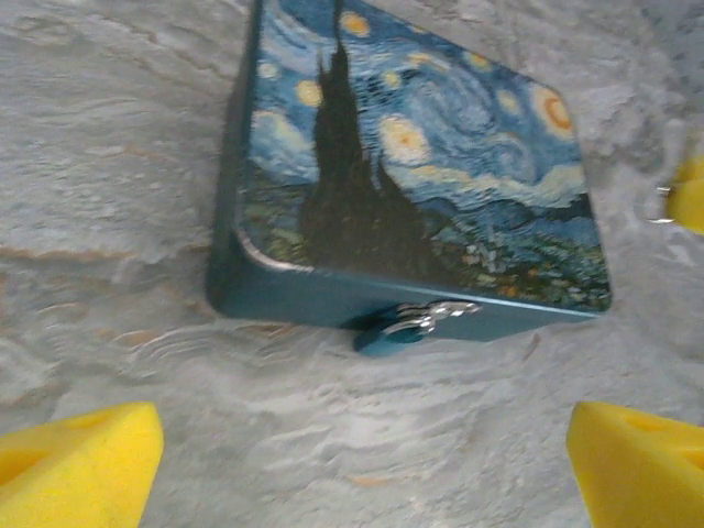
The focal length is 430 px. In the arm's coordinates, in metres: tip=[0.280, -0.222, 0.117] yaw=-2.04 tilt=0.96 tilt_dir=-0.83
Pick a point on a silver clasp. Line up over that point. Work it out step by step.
Silver clasp: pixel (432, 312)
Spot straight below the gripper: (251, 441)
Error right in the picture ~ 0.055 m
Error up in the picture ~ 0.048 m
Picture right, in the arm's axes = (cos(yaw), sin(yaw)) = (cos(-2.04), sin(-2.04)) = (-0.452, -0.892)
Picture up, in the arm's axes = (-sin(yaw), cos(yaw)) = (0.892, -0.452)
Move = error right * picture right + error up * picture up = 0.055 * (-0.452, -0.892) + 0.048 * (0.892, -0.452) = (0.018, -0.071) m
Target = tip + move = (0.280, -0.222) + (0.018, -0.071) = (0.298, -0.293) m
Distance to move = sqrt(0.018**2 + (-0.071)**2) = 0.073 m
Already lined up (within 0.02 m)? 0.073 >= 0.02, so no
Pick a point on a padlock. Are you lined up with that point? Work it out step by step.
Padlock: pixel (389, 339)
Spot straight below the gripper: (251, 441)
Error right in the picture ~ 0.051 m
Error up in the picture ~ 0.043 m
Picture right, in the arm's axes = (cos(yaw), sin(yaw)) = (cos(-2.04), sin(-2.04)) = (-0.452, -0.892)
Picture up, in the arm's axes = (-sin(yaw), cos(yaw)) = (0.892, -0.452)
Move = error right * picture right + error up * picture up = 0.051 * (-0.452, -0.892) + 0.043 * (0.892, -0.452) = (0.015, -0.065) m
Target = tip + move = (0.280, -0.222) + (0.015, -0.065) = (0.295, -0.287) m
Distance to move = sqrt(0.015**2 + (-0.065)**2) = 0.067 m
Lined up (within 0.02 m)? 0.067 >= 0.02, so no
